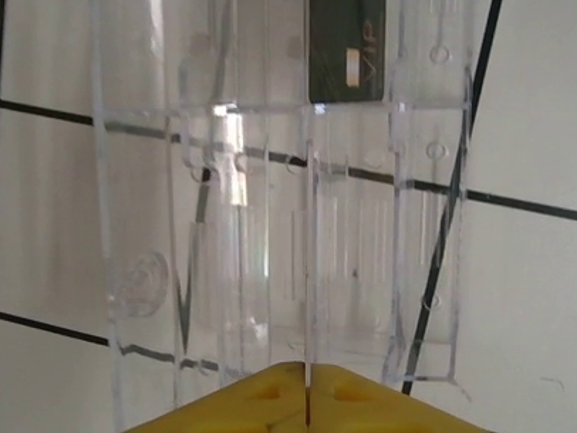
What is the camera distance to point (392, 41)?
21.1 centimetres

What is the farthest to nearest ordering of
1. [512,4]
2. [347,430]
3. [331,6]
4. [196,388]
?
[196,388], [512,4], [331,6], [347,430]

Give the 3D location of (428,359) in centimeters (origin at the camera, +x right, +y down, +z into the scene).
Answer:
(5.9, 6.0, 23.7)

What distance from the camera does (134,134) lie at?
0.24m

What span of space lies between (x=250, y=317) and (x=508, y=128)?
0.429 ft

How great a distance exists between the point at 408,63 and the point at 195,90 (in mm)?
86

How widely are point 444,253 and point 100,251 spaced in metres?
0.15

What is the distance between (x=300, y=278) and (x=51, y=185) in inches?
4.63

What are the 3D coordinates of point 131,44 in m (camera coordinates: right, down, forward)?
(-0.065, -0.071, 0.229)

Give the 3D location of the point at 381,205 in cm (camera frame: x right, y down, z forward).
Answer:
(3.7, -0.5, 22.6)

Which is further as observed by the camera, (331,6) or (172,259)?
(172,259)

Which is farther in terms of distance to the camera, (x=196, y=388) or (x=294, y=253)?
(x=196, y=388)

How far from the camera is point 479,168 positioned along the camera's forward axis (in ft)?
0.71

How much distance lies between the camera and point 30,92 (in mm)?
242

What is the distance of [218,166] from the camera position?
9.16 inches

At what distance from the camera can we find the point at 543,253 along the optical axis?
22.0 cm

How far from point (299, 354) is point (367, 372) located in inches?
1.19

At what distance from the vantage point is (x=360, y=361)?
0.24 m

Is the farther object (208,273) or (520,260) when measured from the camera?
(208,273)

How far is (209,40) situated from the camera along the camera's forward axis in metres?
0.22

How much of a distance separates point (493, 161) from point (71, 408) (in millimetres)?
222

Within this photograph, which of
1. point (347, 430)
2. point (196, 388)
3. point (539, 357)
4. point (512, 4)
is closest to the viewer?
point (347, 430)

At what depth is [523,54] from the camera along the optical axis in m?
0.20
